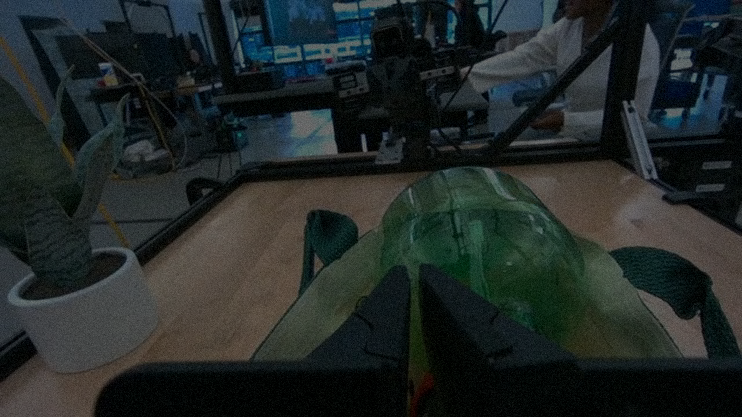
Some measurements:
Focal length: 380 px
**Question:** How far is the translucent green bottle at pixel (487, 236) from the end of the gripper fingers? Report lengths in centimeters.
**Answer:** 3.5 cm.

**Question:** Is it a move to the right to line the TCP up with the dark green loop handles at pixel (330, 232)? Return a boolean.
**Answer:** False

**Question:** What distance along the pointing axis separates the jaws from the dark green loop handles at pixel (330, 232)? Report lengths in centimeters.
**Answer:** 6.6 cm.

